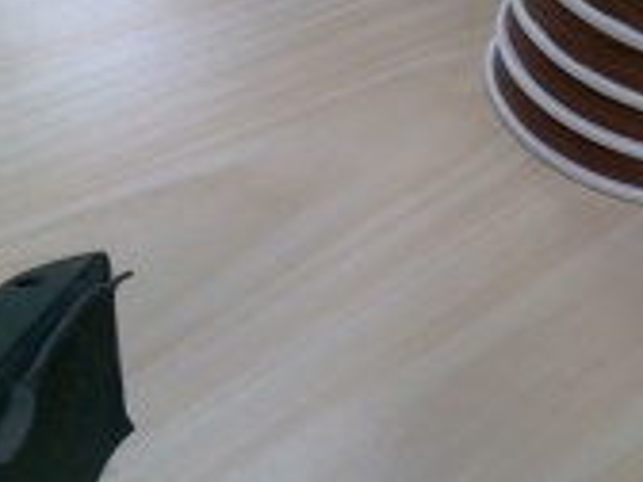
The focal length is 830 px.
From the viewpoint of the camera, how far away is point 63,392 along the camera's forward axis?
8.1 centimetres

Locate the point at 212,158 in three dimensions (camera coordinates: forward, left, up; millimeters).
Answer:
(210, 27, 21)

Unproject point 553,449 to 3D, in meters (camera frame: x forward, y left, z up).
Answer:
(0.166, -0.047, -0.042)

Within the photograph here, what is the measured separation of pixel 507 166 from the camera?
0.715 feet

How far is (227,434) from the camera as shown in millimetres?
163

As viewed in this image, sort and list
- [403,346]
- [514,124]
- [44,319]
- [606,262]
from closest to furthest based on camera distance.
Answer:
[44,319]
[403,346]
[606,262]
[514,124]

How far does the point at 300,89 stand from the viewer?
9.07 inches

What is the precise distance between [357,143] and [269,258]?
1.80 inches

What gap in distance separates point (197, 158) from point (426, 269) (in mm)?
64

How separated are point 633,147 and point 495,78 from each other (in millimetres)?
47

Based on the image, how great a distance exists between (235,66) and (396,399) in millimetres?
111

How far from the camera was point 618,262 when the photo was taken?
7.85 inches

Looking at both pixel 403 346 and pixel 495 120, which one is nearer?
pixel 403 346

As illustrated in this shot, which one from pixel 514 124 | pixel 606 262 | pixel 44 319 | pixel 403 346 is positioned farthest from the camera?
pixel 514 124

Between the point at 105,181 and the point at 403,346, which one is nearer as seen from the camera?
the point at 403,346

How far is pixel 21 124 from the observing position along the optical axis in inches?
8.36

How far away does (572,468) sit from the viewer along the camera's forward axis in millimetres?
163

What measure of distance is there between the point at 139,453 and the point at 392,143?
105mm

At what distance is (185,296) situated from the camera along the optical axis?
18.3cm

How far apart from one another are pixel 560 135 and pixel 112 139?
114 mm

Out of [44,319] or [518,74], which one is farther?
[518,74]

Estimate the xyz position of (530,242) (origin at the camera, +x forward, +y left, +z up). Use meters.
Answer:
(0.201, -0.051, 0.000)

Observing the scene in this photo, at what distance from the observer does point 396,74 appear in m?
0.238
